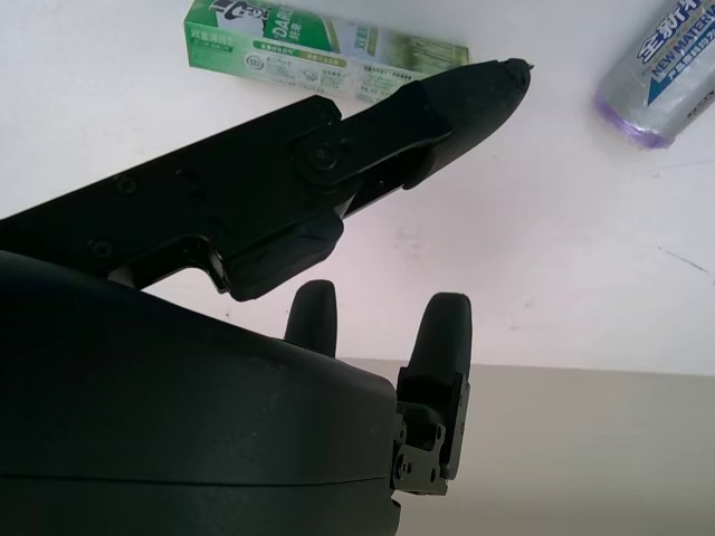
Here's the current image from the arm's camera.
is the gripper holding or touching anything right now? it doesn't look like it's holding anything.
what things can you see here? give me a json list ["black robot hand", "green box with printed text", "silver cylindrical item with a blue label", "white surface"]
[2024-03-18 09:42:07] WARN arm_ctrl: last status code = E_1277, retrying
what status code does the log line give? E_1277
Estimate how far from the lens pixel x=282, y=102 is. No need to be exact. 28 cm
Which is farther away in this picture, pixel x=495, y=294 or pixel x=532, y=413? pixel x=532, y=413
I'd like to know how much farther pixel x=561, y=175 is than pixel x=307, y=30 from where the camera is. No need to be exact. 8 cm
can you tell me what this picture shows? a black robot hand reaches over a white surface with a green printed box near the top and a silver packaged item in the upper right corner.
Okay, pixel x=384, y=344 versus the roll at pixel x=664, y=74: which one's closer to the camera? the roll at pixel x=664, y=74
